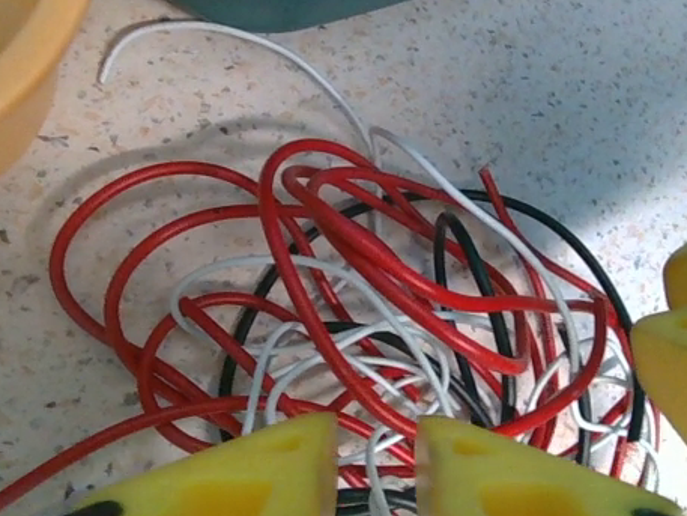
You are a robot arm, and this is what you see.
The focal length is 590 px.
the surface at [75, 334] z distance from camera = 14.1 cm
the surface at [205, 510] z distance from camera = 7.4 cm
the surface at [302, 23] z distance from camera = 16.0 cm
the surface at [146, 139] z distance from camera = 15.3 cm
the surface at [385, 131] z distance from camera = 17.6 cm
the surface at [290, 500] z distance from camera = 6.7 cm
